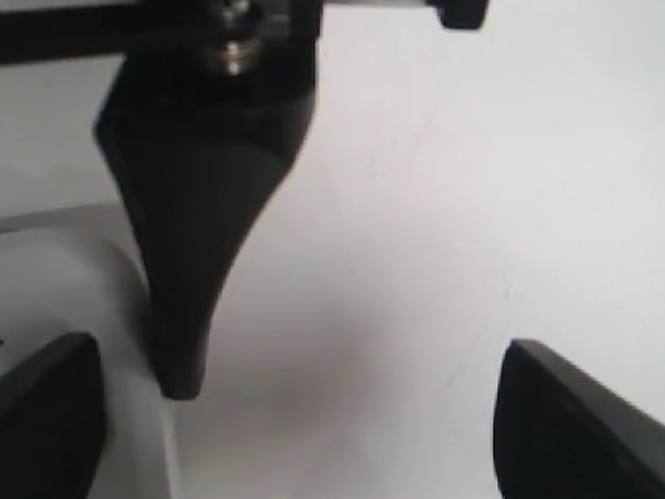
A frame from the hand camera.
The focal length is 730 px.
| depth of the spot at (x=475, y=444) | 149 millimeters |
| the spot at (x=643, y=205) range from camera | 165 millimeters |
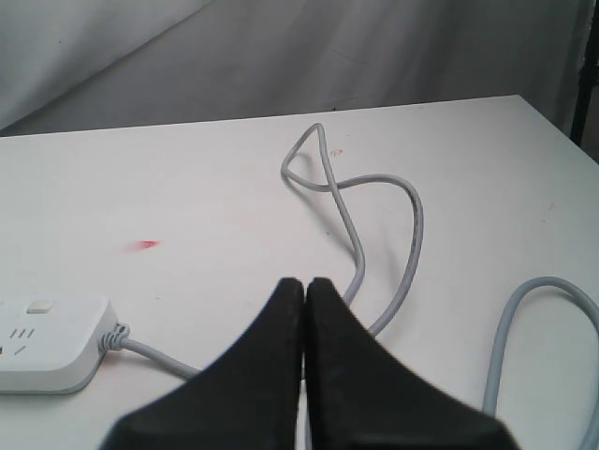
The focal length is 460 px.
| depth of the spot at (x=22, y=359) | 303 millimeters |
| the spot at (x=96, y=231) range from camera | 467 millimeters |
